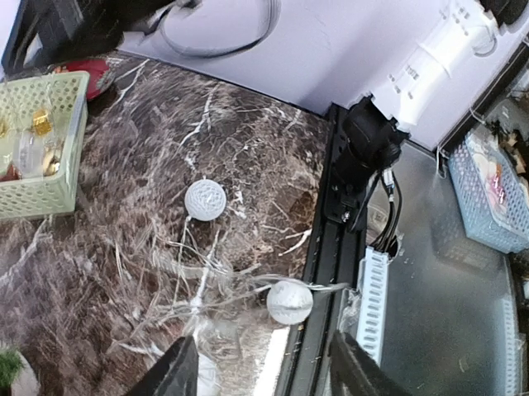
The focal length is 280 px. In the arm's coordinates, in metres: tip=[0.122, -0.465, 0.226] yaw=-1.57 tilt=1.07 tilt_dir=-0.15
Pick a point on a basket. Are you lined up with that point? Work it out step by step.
Basket: at (39, 197)
Spot straight below the gripper: (209, 366)
Gap right in the image: about -0.221 m
Gap up in the image: about 0.144 m
Image right, in the arm's axes = (cos(yaw), sin(yaw)) = (cos(-1.57), sin(-1.57)) = (0.001, -1.000)
Image up, in the arm's axes = (-sin(yaw), cos(yaw)) = (1.000, 0.001)
Move = gap right * image right + gap up * image up = -0.221 * (0.001, -1.000) + 0.144 * (1.000, 0.001) = (0.144, 0.221) m
New position = tip + move = (0.122, -0.465) + (0.144, 0.221) = (0.266, -0.244) m
Distance to move = sqrt(0.144^2 + 0.221^2) = 0.264 m
Lined up (within 0.02 m)? 0.264 >= 0.02, so no
